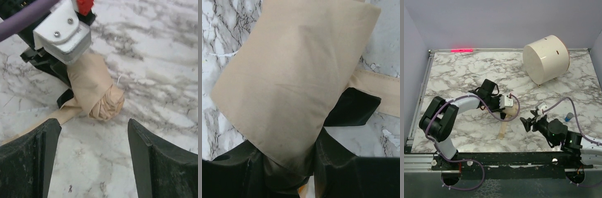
Input: Distance of the marble counter at pixel 170,136 from the lens?
Output: It's about 30.1 cm away.
Input: Let me know the depth of point 122,72.
Output: 37.2 cm, roughly.
Input: Measured from the camera, is the umbrella at pixel 98,93 farther than point 117,43? Yes or no?
Output: No.
Input: How far is point 164,142 from me, looking through this camera?
Output: Depth: 9.3 cm.
Input: Looking at this photo, is point 147,163 or point 52,150 farther from where the picture was taken?
Output: I think point 52,150.
